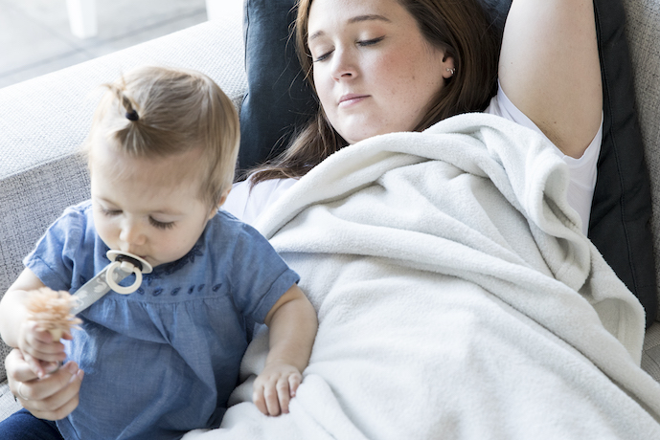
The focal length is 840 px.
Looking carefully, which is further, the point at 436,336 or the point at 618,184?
the point at 618,184

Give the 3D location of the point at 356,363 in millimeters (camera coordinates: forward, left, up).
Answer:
(996, -31, -168)

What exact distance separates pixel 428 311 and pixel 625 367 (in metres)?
0.23

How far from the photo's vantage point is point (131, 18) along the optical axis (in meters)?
2.30

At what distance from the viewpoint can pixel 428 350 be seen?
3.21ft

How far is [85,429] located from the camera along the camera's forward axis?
106 cm

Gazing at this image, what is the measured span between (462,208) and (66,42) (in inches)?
58.6

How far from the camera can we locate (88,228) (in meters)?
1.05

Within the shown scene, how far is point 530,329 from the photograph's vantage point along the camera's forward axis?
983 millimetres

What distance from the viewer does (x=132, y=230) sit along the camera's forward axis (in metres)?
0.93

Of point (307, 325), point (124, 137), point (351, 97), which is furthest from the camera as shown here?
point (351, 97)

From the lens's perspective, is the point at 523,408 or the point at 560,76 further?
the point at 560,76

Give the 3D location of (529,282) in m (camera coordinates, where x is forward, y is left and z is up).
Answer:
(1.01, -0.24, -0.07)

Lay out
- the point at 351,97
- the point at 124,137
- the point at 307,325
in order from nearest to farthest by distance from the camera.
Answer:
the point at 124,137
the point at 307,325
the point at 351,97

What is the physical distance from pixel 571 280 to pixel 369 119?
387mm

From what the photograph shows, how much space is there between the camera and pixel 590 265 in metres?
1.13

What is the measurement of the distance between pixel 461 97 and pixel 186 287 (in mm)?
553

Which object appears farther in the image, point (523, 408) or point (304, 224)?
point (304, 224)

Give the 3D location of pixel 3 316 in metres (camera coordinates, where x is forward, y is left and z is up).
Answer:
(1.04, 0.40, -0.12)

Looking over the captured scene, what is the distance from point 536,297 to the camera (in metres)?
1.02

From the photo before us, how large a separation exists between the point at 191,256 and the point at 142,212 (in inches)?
4.9

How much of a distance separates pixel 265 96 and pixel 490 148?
43 centimetres

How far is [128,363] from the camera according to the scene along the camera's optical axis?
1.04 meters
